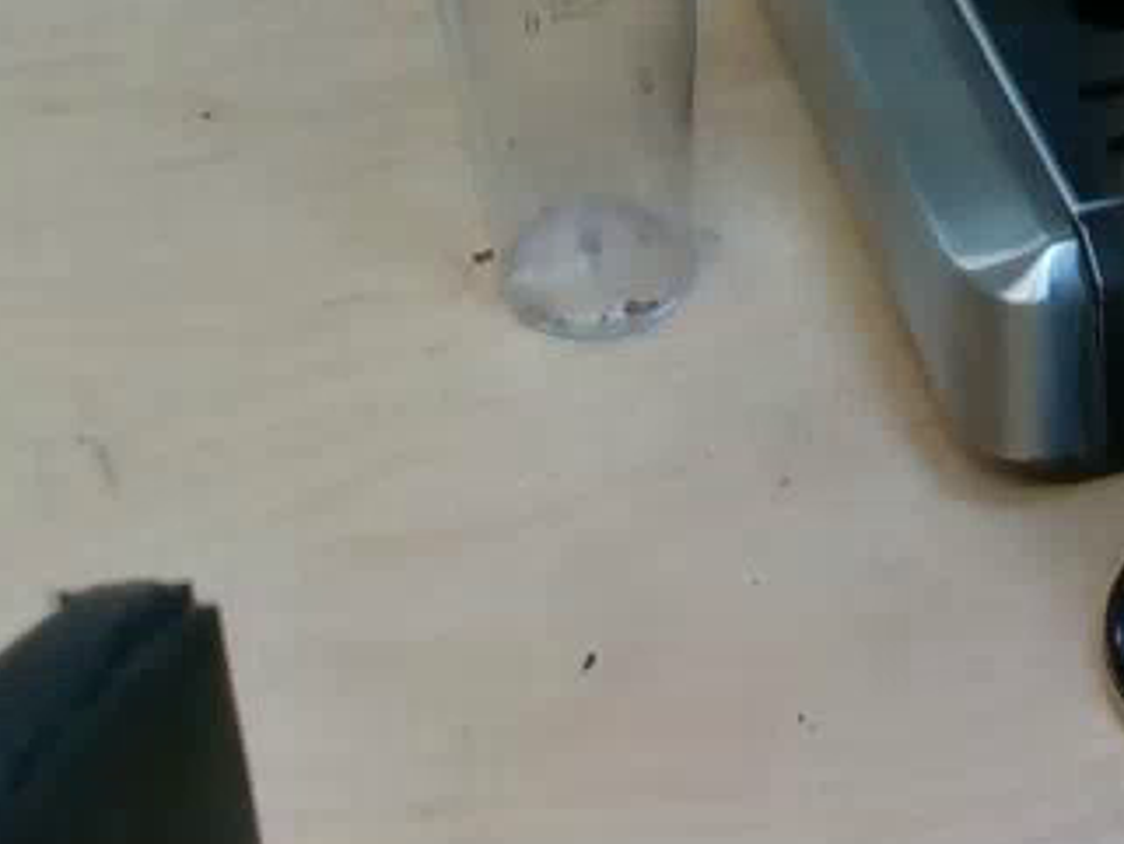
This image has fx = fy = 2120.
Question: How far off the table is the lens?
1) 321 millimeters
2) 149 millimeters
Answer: 1

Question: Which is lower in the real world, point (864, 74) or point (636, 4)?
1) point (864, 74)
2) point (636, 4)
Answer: 1

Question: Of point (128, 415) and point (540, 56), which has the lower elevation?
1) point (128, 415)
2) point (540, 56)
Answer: 1

